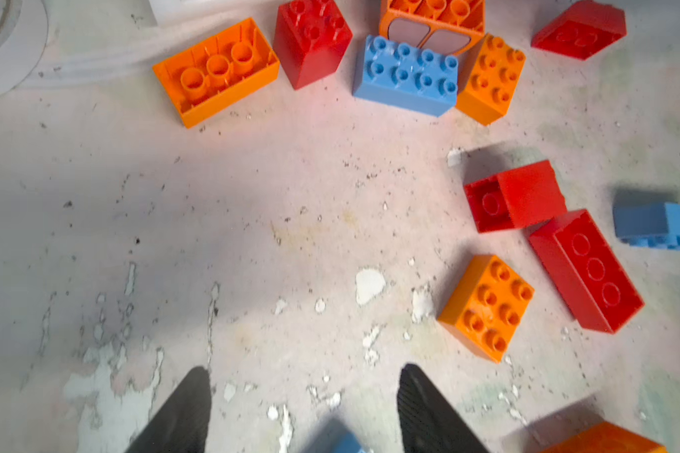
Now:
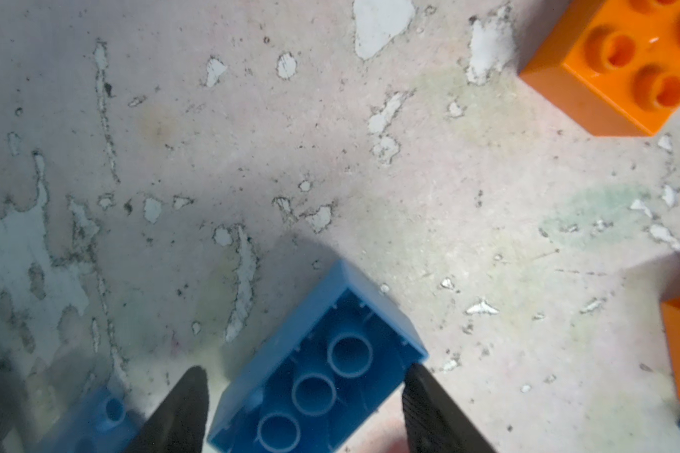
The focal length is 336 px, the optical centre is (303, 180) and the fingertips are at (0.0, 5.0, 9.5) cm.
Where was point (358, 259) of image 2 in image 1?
[356, 430]
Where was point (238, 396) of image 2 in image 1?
out of view
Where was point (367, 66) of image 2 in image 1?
[362, 309]
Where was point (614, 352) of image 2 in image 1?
out of view
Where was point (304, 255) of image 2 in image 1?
[323, 427]
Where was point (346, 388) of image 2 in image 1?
out of view
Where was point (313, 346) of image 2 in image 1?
out of view
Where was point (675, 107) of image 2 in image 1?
[503, 351]
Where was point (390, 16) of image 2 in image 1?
[374, 284]
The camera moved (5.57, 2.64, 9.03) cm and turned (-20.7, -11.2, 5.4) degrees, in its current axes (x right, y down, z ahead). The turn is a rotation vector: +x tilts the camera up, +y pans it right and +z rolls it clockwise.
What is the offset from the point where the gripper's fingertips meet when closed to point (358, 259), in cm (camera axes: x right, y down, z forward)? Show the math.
In image 1: (356, 430)
Lens distortion: small
Without the rotation = (356, 430) rotated by (20.7, 11.2, -5.4) degrees = (427, 276)
Shift in x = 427 - 358 = 69 px
Pixels from centre = 427 - 303 = 124 px
Depth = (focal length * move right - pixels from centre * move ahead) / shift = (336 * 5.57 - 124 * 9.03) / 69 = (1871.52 - 1119.72) / 69 = 751.8 / 69 = 10.9 cm
Right of the camera ≈ 1.8 cm
Down from the camera ≈ 2.4 cm
Offset = (right, down, depth) - fingertips = (1.8, 2.4, 10.9) - (0.0, 5.0, 9.5) = (1.8, -2.6, 1.4) cm
Between the fingers? no
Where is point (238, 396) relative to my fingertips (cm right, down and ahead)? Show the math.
In image 1: out of view, so can't triangulate
Depth ≈ 10.4 cm
Right of the camera ≈ -2.0 cm
Down from the camera ≈ 6.3 cm
Offset = (right, down, depth) - fingertips = (-2.0, 6.3, 10.4) - (0.0, 5.0, 9.5) = (-2.0, 1.3, 0.9) cm
Between the fingers? maybe
